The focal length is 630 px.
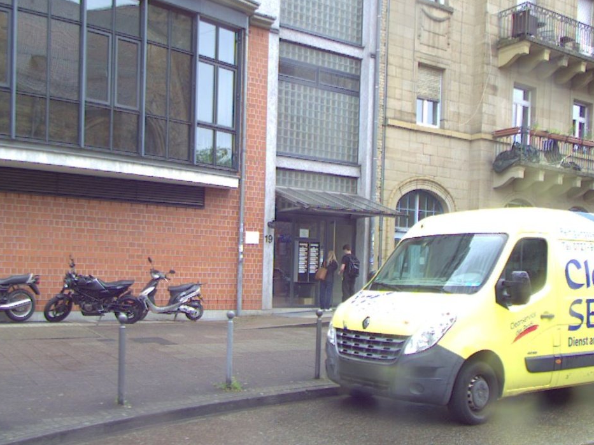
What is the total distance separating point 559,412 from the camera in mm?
7565

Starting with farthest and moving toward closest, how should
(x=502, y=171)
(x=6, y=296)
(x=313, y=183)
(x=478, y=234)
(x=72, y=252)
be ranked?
(x=502, y=171) > (x=313, y=183) > (x=72, y=252) > (x=6, y=296) > (x=478, y=234)

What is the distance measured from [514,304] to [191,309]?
26.8 feet

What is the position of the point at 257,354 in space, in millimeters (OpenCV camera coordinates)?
(-610, 1952, 9514)

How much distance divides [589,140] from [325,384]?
1739cm

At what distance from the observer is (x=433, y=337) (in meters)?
6.75

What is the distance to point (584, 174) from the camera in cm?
2281

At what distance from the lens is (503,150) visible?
20609mm

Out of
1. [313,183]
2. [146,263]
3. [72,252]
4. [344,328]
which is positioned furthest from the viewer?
[313,183]

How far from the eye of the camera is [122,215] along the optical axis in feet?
45.6

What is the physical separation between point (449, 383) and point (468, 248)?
2747 mm

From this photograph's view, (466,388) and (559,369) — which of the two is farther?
(559,369)

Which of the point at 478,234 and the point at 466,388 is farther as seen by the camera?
the point at 478,234

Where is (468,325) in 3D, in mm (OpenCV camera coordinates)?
(1822, 1074, 6881)

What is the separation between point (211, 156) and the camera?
14.7m

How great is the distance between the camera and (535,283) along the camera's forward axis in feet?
25.2

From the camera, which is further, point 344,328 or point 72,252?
point 72,252

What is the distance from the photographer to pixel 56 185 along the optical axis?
1305 cm

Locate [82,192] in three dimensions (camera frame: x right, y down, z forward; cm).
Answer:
(-468, -65, 1337)

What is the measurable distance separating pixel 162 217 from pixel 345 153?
244 inches

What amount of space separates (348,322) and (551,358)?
2.39 metres

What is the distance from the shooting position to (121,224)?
13.9 m

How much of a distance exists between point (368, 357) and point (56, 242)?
851 cm
